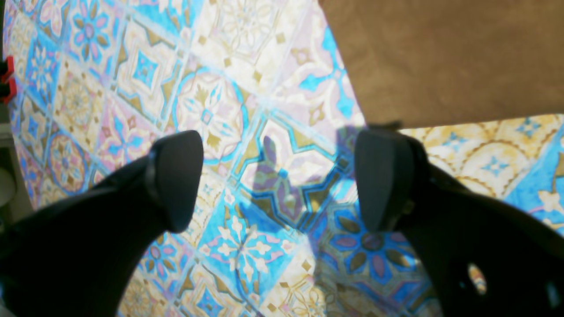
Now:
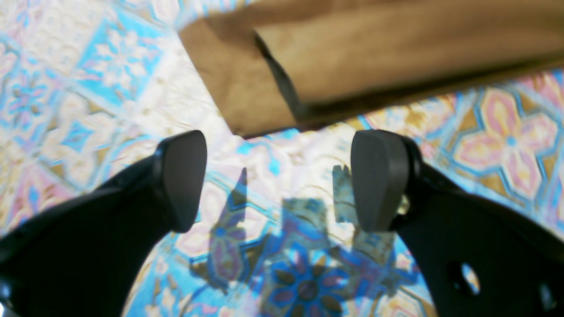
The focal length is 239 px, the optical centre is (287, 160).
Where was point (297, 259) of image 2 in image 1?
hidden
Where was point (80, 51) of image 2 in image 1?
out of view
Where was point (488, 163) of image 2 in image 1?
out of view
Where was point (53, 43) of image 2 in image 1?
out of view
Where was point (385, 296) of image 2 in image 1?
hidden
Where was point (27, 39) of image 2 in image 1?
out of view
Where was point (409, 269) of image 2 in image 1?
hidden
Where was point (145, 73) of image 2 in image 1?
out of view
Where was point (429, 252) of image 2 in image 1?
on the gripper
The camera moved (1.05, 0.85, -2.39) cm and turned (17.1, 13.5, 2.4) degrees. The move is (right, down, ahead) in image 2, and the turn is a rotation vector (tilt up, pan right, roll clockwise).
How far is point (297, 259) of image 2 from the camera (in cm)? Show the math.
Match in image 1: hidden, so can't triangulate
Depth by eye: about 20.2 cm
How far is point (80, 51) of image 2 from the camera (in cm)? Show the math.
Match in image 1: out of view, so can't triangulate
Depth by eye: about 26.1 cm
